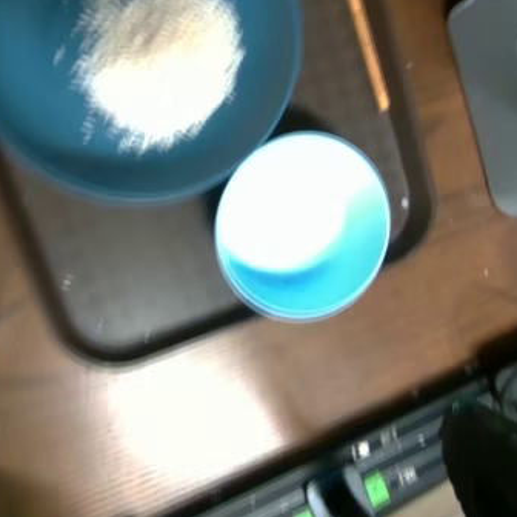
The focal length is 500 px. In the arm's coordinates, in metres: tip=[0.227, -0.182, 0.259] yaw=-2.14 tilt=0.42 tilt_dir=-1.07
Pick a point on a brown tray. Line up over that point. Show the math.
Brown tray: at (139, 293)
Spot straight below the gripper: (129, 265)
Error right in the picture ≈ 0.006 m
Error up in the picture ≈ -0.021 m
Picture right, in the arm's axes = (cos(yaw), sin(yaw)) = (cos(-2.14), sin(-2.14)) = (-0.539, -0.842)
Picture up, in the arm's axes = (-sin(yaw), cos(yaw)) = (0.842, -0.539)
Move = error right * picture right + error up * picture up = 0.006 * (-0.539, -0.842) + (-0.021) * (0.842, -0.539) = (-0.021, 0.006) m
New position = tip + move = (0.227, -0.182) + (-0.021, 0.006) = (0.206, -0.176) m
Distance to move = sqrt((-0.021)^2 + 0.006^2) = 0.022 m
Lined up already (within 0.02 m)? 0.022 >= 0.02, so no
